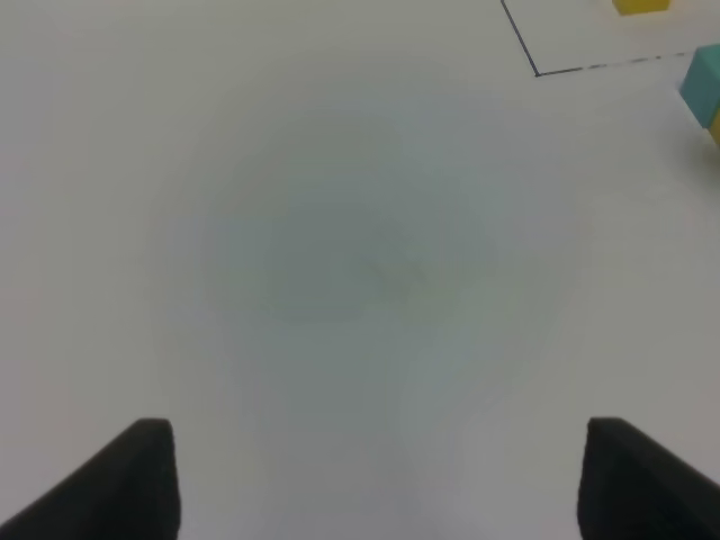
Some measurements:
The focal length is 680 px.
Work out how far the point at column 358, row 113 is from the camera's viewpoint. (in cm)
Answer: 49.4
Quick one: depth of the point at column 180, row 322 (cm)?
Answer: 39.3
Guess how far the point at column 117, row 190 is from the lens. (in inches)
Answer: 17.7
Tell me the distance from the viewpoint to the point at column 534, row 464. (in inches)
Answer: 13.7
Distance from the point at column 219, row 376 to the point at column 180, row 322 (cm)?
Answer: 4.3
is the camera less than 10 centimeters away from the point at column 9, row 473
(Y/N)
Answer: N
